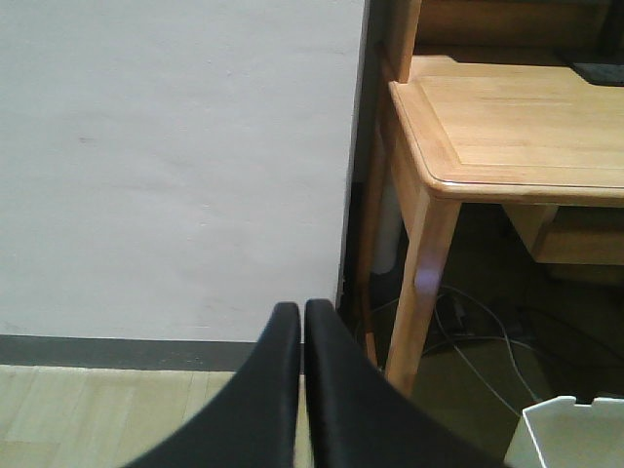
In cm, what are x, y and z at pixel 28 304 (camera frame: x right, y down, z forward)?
(-60.2, 20.2, 107.3)

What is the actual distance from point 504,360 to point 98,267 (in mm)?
1025

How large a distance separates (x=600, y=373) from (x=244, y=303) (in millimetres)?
932

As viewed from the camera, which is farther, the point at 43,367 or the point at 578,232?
the point at 43,367

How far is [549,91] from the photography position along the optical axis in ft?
2.45

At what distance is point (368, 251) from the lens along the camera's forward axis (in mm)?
1251

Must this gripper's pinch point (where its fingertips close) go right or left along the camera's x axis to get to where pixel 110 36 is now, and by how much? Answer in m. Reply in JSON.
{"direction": "left", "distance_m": 0.286}

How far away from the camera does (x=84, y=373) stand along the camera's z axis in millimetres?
1161

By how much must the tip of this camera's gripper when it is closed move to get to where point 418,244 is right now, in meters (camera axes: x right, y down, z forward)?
(0.146, 0.009, 0.484)

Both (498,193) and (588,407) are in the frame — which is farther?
(588,407)

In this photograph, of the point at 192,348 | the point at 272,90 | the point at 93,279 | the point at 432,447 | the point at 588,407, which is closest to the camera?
the point at 432,447

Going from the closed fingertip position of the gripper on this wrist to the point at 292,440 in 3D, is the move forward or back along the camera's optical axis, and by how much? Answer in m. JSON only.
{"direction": "back", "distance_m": 0.054}

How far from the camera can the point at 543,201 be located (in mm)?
528

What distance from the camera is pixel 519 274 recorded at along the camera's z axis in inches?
60.85

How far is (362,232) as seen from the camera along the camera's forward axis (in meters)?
1.22

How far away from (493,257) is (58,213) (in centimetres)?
130.6

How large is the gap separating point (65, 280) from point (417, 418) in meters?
1.09

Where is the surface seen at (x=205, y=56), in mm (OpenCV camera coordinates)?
(-148, -242, 745)

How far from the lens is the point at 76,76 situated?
765 mm

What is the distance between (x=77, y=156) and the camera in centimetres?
85.0

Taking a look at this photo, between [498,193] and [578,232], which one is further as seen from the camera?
[578,232]

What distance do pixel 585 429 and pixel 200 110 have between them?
28.62 inches

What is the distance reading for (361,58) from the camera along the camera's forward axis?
0.74m

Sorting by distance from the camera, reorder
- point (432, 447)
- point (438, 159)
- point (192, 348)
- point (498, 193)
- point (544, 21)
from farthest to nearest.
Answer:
point (192, 348)
point (544, 21)
point (438, 159)
point (498, 193)
point (432, 447)

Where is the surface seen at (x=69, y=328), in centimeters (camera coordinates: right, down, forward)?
(-53.1, 26.4, 111.4)

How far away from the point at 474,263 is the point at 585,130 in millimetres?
1009

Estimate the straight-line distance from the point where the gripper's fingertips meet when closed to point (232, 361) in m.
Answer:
1.11
